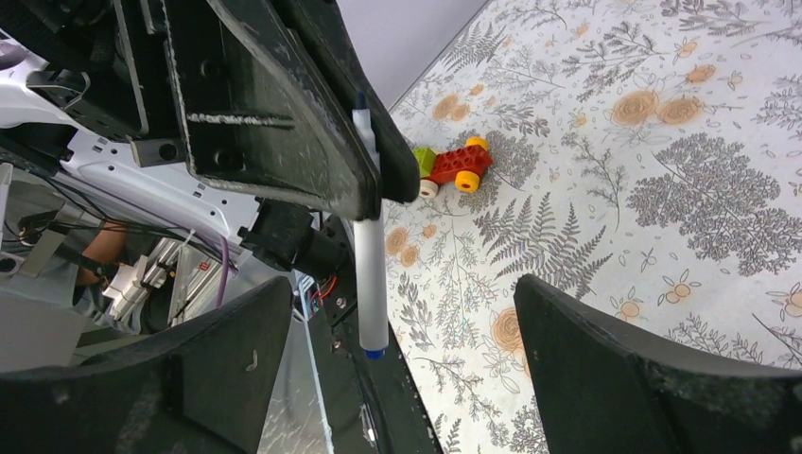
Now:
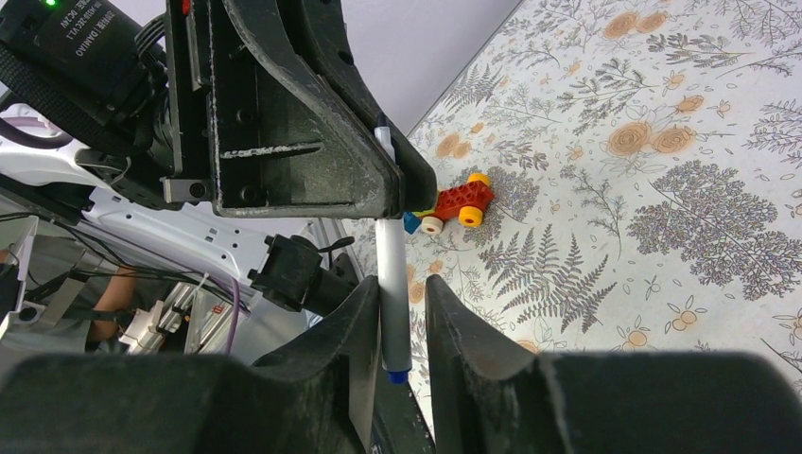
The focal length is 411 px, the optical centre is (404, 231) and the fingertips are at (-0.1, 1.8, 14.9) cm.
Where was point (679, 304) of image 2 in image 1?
[674, 277]
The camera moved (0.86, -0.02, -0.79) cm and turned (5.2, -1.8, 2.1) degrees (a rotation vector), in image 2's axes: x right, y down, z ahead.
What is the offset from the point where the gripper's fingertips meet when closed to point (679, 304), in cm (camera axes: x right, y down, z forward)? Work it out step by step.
Same point in image 1: (674, 277)
Lens distortion: small
Without the rotation = (674, 277) rotated by (-5.2, 1.8, -2.1) degrees = (699, 306)
Shift in x = 699 - 679 = 20 px
Pixels from centre = 699 - 404 = 295 px
Depth = (focal length × move right - pixels from centre × move ahead) / shift = (411 × 0.86 - 295 × (-0.79)) / 20 = (353.46 - (-233.05)) / 20 = 586.51 / 20 = 29.3 cm
Right of the camera ≈ 19.9 cm
Down from the camera ≈ 5.2 cm
Offset = (right, down, depth) - fingertips = (19.9, 5.2, 29.3) - (-0.1, 1.8, 14.9) = (20.0, 3.4, 14.4) cm
Would closing now pinch that exact spot? no
